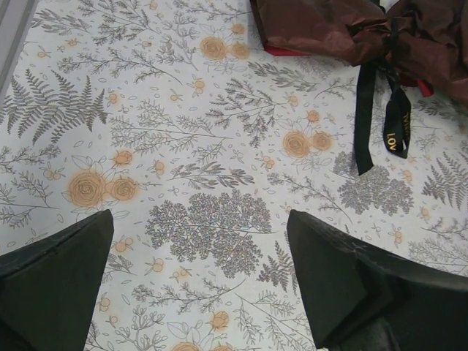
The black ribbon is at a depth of 45.6 cm.
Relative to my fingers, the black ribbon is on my right.
